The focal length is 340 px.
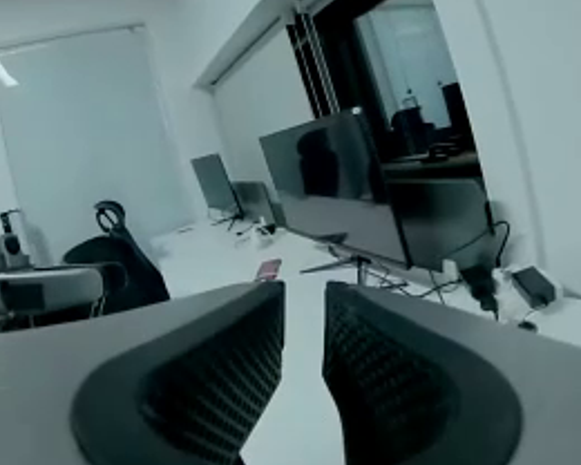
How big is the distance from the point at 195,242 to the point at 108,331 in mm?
1966

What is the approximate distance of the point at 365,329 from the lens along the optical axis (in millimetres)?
100

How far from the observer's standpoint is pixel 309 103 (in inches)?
56.24

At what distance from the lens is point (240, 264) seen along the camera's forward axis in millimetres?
1402

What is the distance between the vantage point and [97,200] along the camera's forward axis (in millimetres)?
2303

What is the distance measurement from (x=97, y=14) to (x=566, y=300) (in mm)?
3023

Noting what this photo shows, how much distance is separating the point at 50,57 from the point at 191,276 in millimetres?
1999

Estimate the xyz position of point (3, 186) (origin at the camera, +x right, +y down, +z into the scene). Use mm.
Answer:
(-2040, -192, 2022)

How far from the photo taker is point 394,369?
9.0cm

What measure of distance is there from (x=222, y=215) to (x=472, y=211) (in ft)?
6.36

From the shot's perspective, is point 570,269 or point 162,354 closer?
point 162,354

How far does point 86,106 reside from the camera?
214.0 cm

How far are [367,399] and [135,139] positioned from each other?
261.4 centimetres

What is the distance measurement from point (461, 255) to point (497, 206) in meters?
0.14

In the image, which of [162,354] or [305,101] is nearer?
[162,354]

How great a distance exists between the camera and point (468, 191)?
0.65 m

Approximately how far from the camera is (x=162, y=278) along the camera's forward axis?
1470mm

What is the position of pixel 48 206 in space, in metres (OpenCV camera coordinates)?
(-1.726, -0.090, 2.172)

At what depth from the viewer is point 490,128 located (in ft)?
2.02

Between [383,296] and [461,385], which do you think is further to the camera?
[383,296]

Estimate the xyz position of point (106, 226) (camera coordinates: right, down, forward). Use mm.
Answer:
(-986, 9, 1738)

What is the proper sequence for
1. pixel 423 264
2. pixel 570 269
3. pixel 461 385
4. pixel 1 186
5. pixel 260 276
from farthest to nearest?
1. pixel 1 186
2. pixel 260 276
3. pixel 423 264
4. pixel 570 269
5. pixel 461 385

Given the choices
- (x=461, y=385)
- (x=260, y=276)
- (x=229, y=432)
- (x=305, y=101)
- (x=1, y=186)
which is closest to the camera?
(x=461, y=385)
